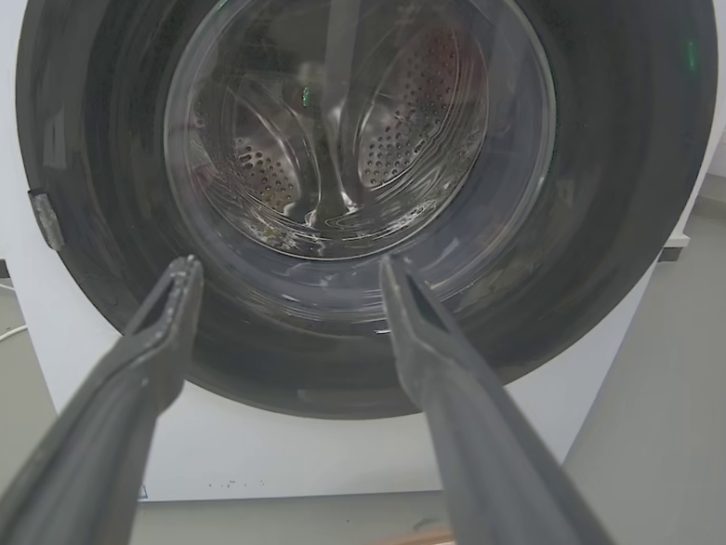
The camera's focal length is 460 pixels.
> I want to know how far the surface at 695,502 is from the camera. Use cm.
Looks like 71.2 centimeters.
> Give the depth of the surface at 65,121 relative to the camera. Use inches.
The depth is 11.9 inches.
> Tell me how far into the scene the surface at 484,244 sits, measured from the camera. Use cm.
Roughly 43.3 centimeters from the viewpoint.
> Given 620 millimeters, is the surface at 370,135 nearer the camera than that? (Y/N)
Y
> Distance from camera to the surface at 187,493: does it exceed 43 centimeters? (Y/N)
Y
